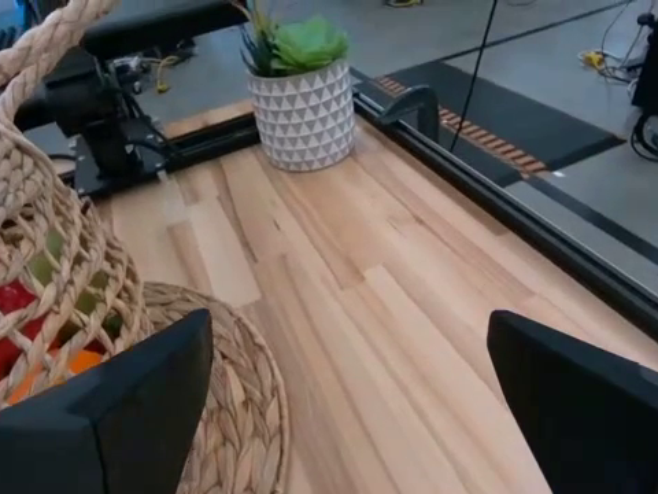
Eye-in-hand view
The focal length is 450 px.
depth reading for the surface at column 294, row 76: 512 mm.
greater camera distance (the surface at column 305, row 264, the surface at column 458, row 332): The surface at column 305, row 264.
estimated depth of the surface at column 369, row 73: 3002 mm.
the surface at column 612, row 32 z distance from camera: 2818 mm.
